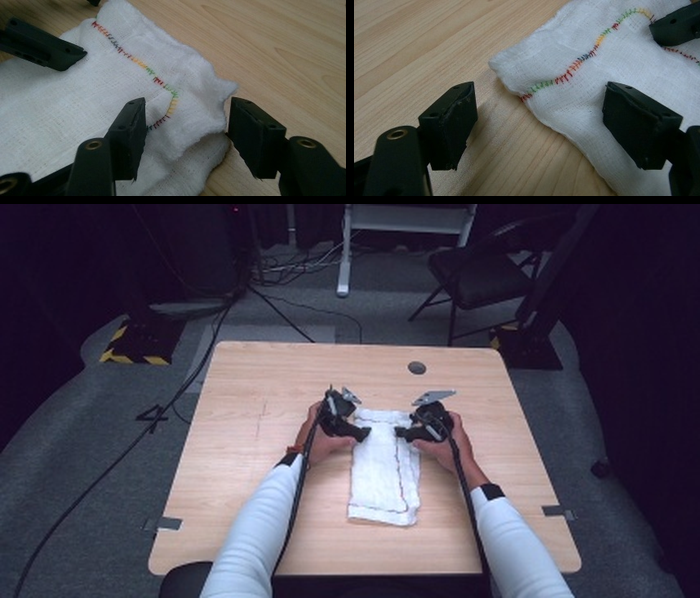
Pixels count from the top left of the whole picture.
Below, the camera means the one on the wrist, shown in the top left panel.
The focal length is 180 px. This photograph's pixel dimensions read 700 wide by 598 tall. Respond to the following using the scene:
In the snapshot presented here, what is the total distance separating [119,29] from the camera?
0.114 metres

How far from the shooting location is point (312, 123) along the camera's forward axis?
0.378ft

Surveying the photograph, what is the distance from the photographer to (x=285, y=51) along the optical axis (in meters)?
0.141

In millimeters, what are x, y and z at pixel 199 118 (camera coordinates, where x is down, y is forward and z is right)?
(9, 84, 13)

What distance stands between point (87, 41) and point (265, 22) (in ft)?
0.481

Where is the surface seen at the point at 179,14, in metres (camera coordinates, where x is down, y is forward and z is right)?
(-0.076, 0.160, 0.007)

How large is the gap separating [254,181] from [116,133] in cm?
8.3

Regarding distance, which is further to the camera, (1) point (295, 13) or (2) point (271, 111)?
(1) point (295, 13)

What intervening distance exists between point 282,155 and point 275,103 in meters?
0.066

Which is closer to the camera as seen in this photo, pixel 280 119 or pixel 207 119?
pixel 207 119

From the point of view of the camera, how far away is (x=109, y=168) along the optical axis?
53 millimetres

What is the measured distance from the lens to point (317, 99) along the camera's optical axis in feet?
0.402

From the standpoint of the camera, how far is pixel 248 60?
0.137 meters

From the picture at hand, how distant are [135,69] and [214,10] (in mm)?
107

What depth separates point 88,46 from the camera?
0.108 m

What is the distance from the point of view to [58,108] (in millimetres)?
92
